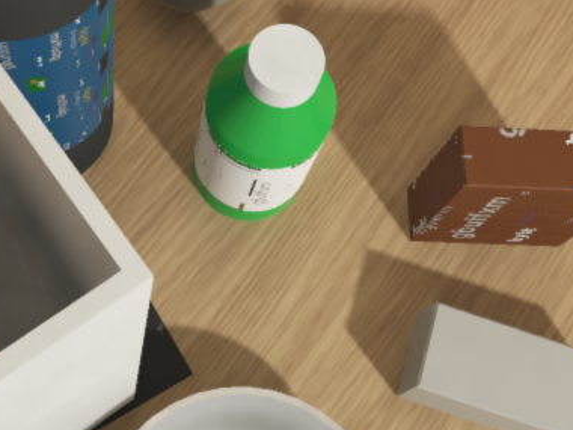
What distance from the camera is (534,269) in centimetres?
50.4

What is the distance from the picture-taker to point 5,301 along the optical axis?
45.0 centimetres

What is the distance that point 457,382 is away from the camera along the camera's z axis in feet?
1.462

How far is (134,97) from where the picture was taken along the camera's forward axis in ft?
1.631

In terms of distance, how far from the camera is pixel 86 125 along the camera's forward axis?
0.431m

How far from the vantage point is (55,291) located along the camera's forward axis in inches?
16.39

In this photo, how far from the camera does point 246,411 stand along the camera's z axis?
0.437 metres
